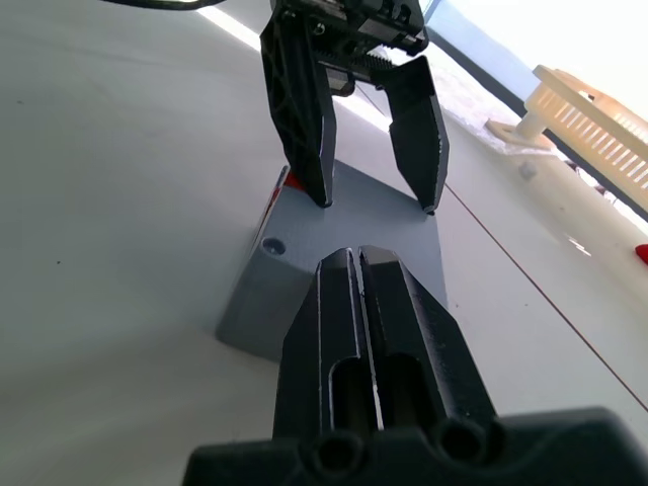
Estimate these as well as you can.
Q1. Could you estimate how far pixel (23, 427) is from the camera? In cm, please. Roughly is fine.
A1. Pixel (23, 427) sits about 12 centimeters away.

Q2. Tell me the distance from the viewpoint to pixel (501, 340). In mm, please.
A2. 228 millimeters, roughly.

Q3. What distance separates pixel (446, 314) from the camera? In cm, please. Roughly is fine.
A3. Roughly 7 centimeters from the viewpoint.

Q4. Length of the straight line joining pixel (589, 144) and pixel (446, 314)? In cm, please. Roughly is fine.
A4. The distance is about 45 centimeters.

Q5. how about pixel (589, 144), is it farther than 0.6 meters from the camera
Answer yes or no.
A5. No

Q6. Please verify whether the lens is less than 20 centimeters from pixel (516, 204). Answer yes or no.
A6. No

